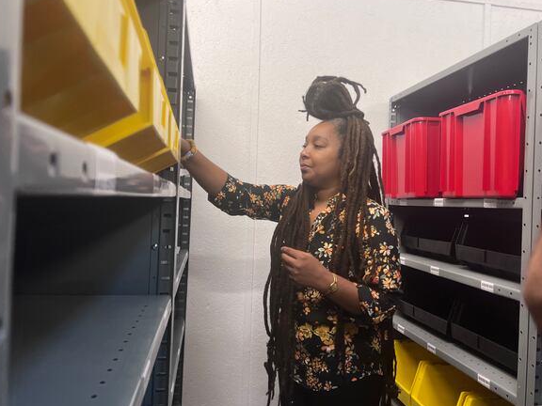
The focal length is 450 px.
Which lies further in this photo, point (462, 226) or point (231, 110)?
point (231, 110)

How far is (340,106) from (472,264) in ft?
2.66

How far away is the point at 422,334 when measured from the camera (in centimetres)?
200

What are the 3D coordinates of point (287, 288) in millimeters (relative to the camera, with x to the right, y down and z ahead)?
(57, 296, 1553)

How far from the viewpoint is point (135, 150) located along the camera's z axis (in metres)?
0.68

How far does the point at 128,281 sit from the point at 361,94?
182 centimetres

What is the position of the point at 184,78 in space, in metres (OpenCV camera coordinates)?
(-0.37, -0.54, 1.94)

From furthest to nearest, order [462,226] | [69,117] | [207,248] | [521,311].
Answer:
[207,248] → [462,226] → [521,311] → [69,117]

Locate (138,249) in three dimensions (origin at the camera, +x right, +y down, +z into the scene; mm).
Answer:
(-330, 116, 1126)

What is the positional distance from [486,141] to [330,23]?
127 centimetres

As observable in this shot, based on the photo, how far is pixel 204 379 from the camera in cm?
236

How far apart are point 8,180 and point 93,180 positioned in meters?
0.11

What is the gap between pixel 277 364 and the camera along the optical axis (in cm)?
154

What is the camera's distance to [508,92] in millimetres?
1454

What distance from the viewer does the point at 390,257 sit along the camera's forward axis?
1.38 m

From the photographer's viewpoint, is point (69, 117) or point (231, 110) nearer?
point (69, 117)

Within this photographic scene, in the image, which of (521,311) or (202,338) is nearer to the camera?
(521,311)

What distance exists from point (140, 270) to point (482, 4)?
8.20ft

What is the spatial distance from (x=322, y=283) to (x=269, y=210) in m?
0.49

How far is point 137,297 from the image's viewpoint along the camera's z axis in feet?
3.66

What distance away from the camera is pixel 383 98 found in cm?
254

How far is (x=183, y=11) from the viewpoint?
1.15 m

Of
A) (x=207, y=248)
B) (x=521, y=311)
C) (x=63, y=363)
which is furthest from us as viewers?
(x=207, y=248)
